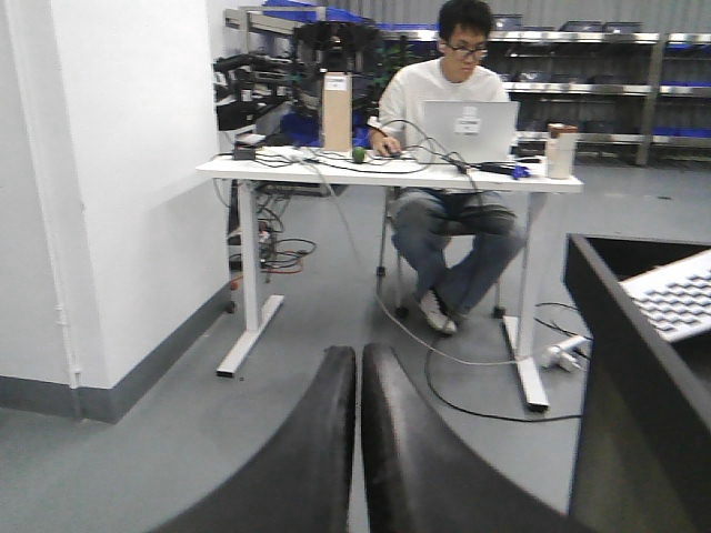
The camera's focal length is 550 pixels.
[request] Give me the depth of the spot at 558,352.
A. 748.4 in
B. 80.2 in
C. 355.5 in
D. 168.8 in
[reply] B
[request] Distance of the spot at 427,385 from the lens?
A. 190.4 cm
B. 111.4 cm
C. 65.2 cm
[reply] A
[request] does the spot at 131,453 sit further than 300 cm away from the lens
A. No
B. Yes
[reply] A
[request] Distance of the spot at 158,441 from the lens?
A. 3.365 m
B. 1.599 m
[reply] B
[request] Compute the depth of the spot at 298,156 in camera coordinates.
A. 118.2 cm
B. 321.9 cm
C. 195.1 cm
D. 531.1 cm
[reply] C
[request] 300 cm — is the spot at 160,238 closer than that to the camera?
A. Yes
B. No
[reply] A
